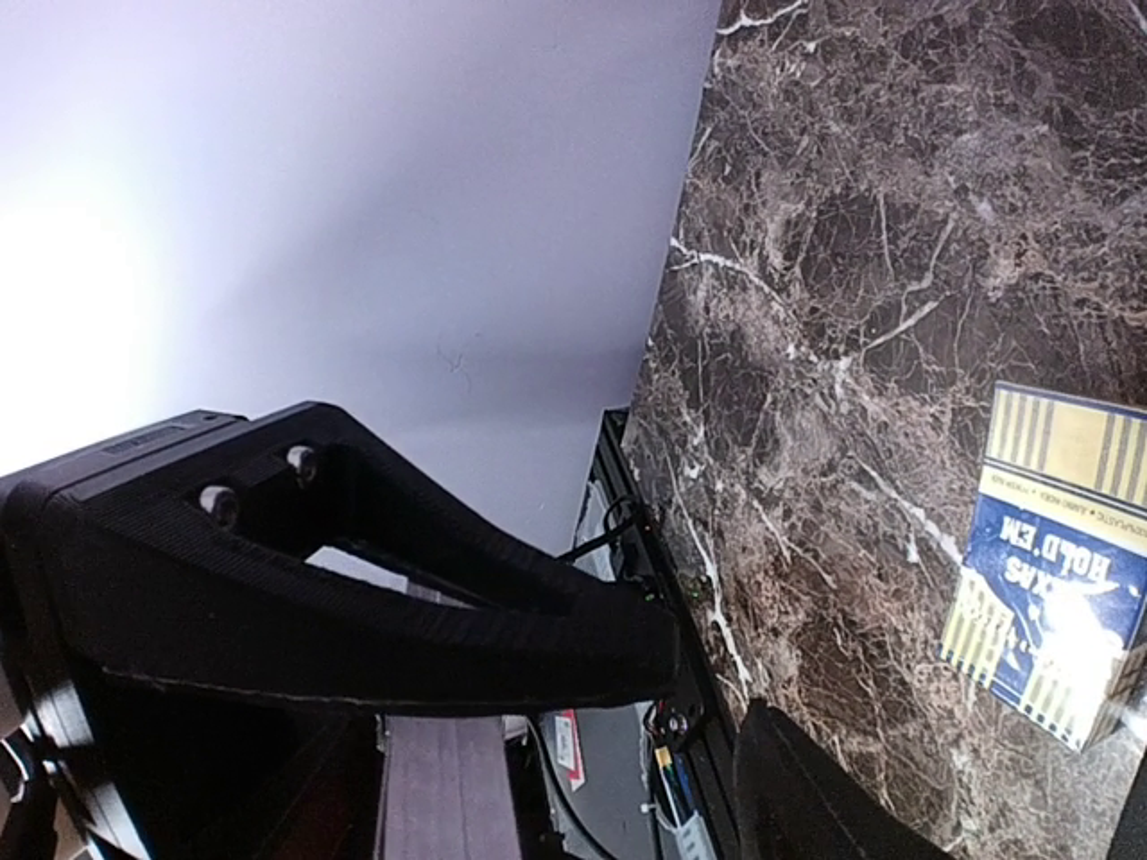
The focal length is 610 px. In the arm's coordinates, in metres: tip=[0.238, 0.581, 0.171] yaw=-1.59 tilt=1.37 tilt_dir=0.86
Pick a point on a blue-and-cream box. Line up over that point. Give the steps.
Blue-and-cream box: at (1045, 626)
Where the gripper would land: (559, 742)
Gap right in the picture ≈ 0.001 m
Gap up in the picture ≈ 0.005 m
Picture right, in the arm's axes = (cos(yaw), sin(yaw)) = (cos(-1.59), sin(-1.59)) = (-0.019, -1.000)
Picture up, in the arm's axes = (-sin(yaw), cos(yaw)) = (1.000, -0.019)
Move = gap right × picture right + gap up × picture up = 0.001 × (-0.019, -1.000) + 0.005 × (1.000, -0.019) = (0.005, -0.001) m
Goal = tip + move = (0.238, 0.581) + (0.005, -0.001) = (0.243, 0.580) m
Length of the move = √(0.005² + (-0.001)²) = 0.005 m
Lined up before the move (within 0.02 m)? 0.005 < 0.02, so yes
